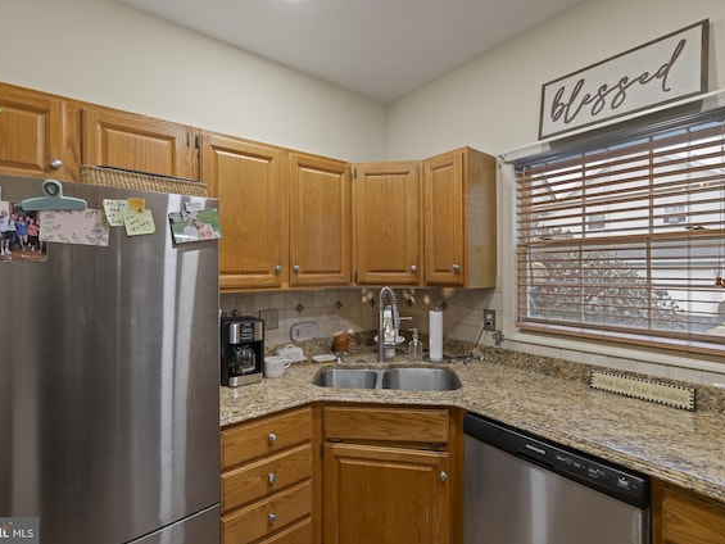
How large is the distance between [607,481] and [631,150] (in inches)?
53.0

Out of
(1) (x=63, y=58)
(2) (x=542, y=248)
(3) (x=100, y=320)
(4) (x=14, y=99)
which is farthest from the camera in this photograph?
(2) (x=542, y=248)

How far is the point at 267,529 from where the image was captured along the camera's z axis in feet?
5.13

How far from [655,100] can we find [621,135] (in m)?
0.16

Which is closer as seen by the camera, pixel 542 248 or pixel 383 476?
pixel 383 476

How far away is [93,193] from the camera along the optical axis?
1064 millimetres

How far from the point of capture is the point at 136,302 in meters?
1.15

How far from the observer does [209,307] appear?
4.31ft

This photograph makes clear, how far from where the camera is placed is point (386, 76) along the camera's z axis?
7.97ft

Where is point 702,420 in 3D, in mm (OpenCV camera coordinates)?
(1215, 530, 1377)

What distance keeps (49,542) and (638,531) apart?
5.44 feet

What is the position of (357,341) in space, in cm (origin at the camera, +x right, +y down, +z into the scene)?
(-4, 48, 266)

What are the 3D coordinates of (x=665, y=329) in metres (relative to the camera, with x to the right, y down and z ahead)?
(1.25, 0.24, 1.59)

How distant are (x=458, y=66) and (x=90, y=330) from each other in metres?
2.33

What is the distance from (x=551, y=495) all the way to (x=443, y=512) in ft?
1.68

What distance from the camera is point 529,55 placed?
201 cm

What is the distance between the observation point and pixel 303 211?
209cm

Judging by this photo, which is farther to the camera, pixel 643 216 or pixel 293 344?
pixel 293 344

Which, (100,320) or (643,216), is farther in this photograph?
(643,216)

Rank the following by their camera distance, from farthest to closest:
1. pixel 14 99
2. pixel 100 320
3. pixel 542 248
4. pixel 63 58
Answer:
pixel 542 248 > pixel 63 58 > pixel 14 99 > pixel 100 320

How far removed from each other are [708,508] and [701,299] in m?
0.81

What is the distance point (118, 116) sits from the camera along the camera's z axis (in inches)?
60.4

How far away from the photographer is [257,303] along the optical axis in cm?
222
